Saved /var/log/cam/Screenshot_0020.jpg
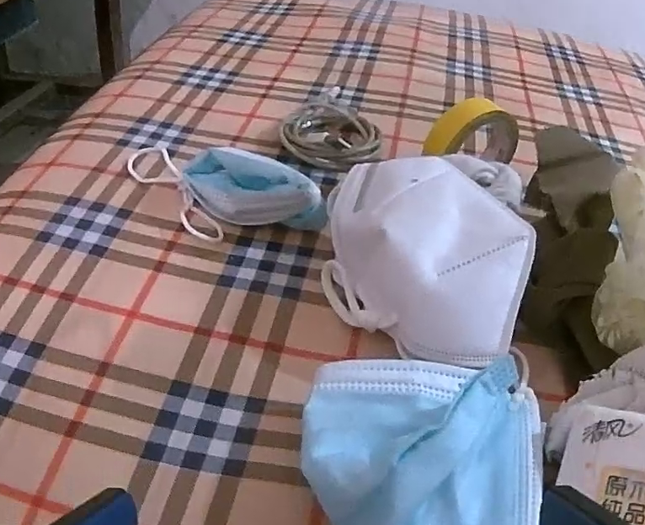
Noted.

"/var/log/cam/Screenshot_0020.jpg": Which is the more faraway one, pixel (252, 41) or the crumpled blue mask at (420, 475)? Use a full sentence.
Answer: Of the pair pixel (252, 41) and the crumpled blue mask at (420, 475), the one farther out is pixel (252, 41).
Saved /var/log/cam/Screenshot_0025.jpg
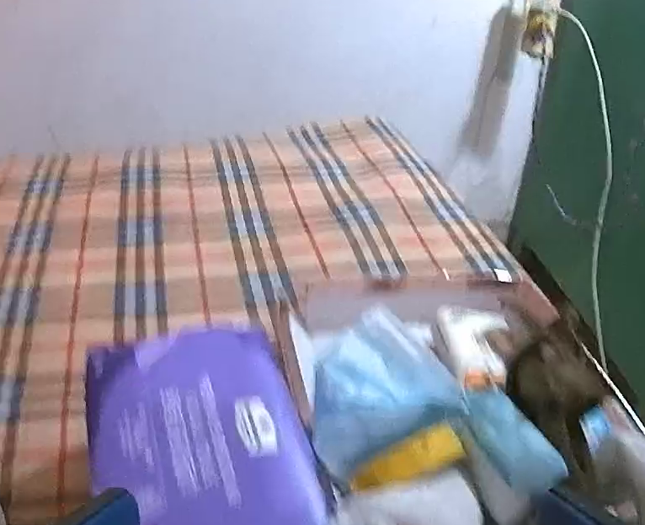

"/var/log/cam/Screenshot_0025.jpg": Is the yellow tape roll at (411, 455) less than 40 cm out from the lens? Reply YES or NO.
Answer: YES
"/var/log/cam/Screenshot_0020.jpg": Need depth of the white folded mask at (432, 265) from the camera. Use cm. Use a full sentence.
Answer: The white folded mask at (432, 265) is at a depth of 25.5 cm.
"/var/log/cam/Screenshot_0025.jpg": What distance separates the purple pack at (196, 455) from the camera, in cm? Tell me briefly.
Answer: The depth of the purple pack at (196, 455) is 24.3 cm.
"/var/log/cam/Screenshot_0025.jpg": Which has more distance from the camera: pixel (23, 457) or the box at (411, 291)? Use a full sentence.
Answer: Between pixel (23, 457) and the box at (411, 291), the one that lies farther from the camera is the box at (411, 291).
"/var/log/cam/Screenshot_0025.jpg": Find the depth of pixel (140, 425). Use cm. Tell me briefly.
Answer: The picture puts pixel (140, 425) at a depth of 25.4 cm.
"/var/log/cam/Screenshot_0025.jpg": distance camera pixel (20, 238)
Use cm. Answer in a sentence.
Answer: The distance between the camera and pixel (20, 238) comes out to 50.2 cm.
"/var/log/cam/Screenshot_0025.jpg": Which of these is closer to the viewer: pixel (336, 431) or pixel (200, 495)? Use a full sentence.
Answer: Pixel (336, 431) and pixel (200, 495) differ in depth, and the closer of them is pixel (200, 495).
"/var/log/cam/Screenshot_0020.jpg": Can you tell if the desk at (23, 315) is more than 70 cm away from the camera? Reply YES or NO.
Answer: NO
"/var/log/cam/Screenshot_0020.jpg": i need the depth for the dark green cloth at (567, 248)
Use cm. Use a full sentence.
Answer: The dark green cloth at (567, 248) lies at roughly 27.5 cm from the camera.
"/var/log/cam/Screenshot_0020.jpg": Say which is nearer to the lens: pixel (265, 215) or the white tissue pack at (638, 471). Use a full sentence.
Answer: Between the white tissue pack at (638, 471) and pixel (265, 215), the nearer to the camera turns out to be the white tissue pack at (638, 471).
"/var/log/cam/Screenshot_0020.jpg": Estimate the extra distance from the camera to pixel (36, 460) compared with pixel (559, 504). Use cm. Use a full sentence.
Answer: Along the optical axis, pixel (36, 460) is offset behind pixel (559, 504) by 9.3 cm.
